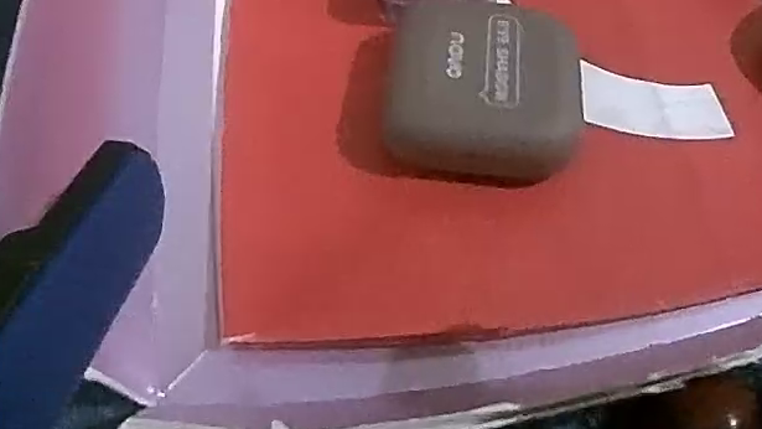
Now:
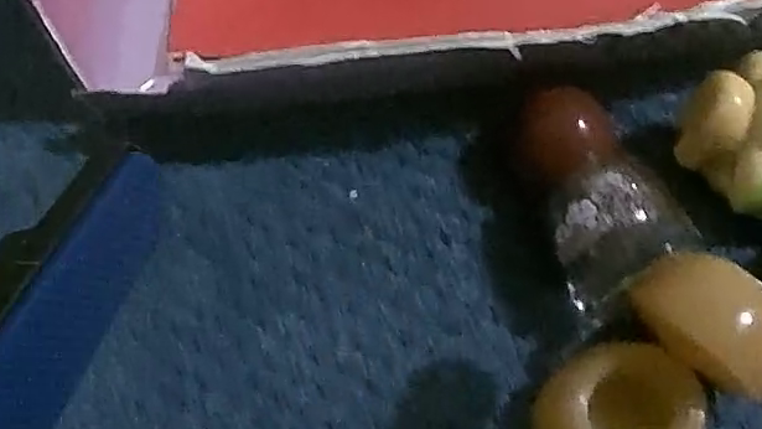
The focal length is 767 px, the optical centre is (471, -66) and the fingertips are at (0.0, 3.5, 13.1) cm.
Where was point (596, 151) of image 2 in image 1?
out of view
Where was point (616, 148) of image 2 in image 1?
out of view
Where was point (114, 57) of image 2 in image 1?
[149, 327]
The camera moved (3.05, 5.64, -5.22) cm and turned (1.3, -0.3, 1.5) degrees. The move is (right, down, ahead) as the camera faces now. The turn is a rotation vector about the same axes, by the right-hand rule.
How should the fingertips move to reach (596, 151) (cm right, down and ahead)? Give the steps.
In image 1: out of view, so can't triangulate
Depth by eye ≈ 16.7 cm
Right of the camera ≈ 2.8 cm
Down from the camera ≈ 4.9 cm
From the fingertips = (right, down, depth) - fingertips = (2.8, 4.9, 16.7) - (0.0, 3.5, 13.1) = (2.8, 1.4, 3.6) cm
Between the fingers? no
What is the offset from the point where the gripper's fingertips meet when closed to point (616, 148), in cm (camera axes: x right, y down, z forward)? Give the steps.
In image 1: out of view, so can't triangulate
Depth by eye ≈ 17.0 cm
Right of the camera ≈ 3.3 cm
Down from the camera ≈ 4.9 cm
From the fingertips = (right, down, depth) - fingertips = (3.3, 4.9, 17.0) - (0.0, 3.5, 13.1) = (3.3, 1.4, 3.9) cm
Between the fingers? no
